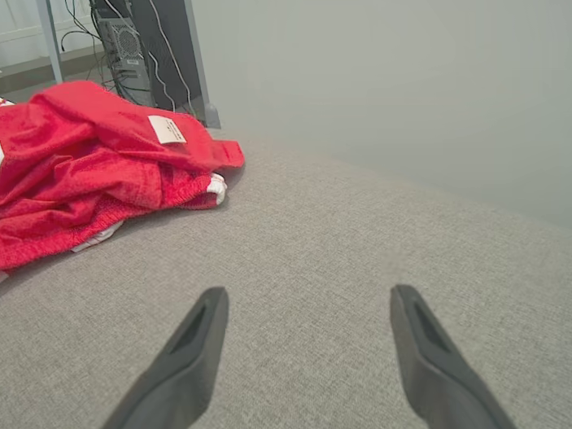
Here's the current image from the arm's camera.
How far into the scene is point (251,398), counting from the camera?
The distance from the camera to point (251,398) is 18.5 centimeters.
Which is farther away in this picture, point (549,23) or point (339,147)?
From the camera's viewpoint, the farther of point (549,23) and point (339,147) is point (339,147).
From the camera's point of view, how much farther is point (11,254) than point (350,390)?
The additional distance from the camera to point (11,254), beyond point (350,390), is 8.6 centimeters.
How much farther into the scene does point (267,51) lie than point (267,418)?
Subtracting the depth of point (267,418) from that of point (267,51) gives 62.8 centimeters.
